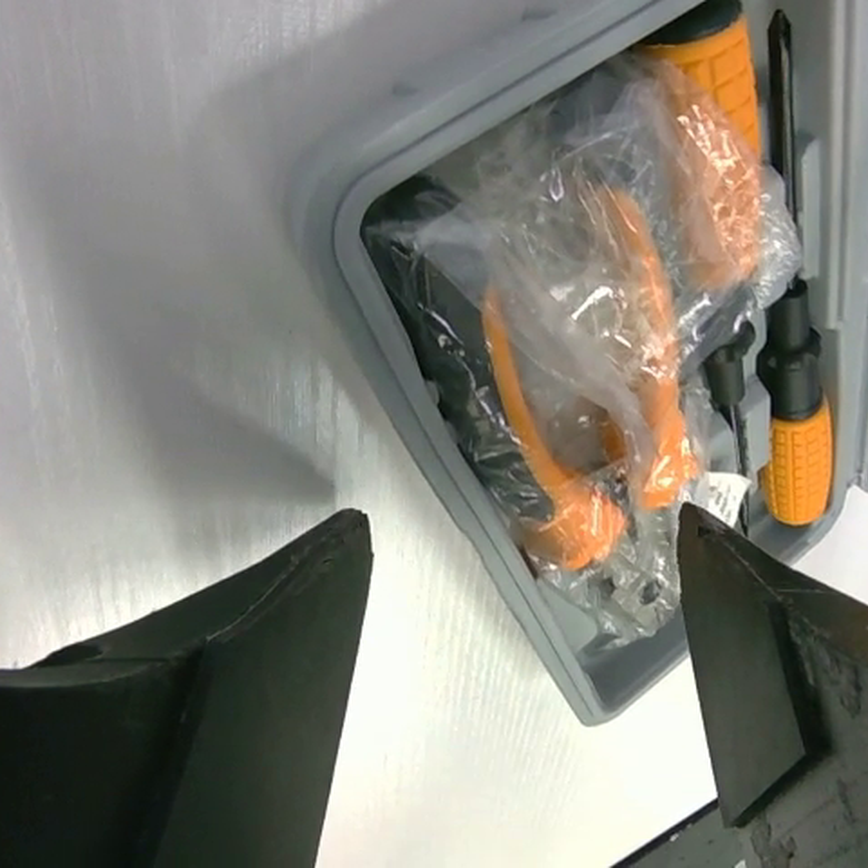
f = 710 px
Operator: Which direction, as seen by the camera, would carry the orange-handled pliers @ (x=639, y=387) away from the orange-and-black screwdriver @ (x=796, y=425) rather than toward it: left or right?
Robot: Left.
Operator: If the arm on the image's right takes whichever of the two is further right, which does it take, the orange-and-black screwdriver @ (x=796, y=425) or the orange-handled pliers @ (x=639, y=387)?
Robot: The orange-and-black screwdriver.
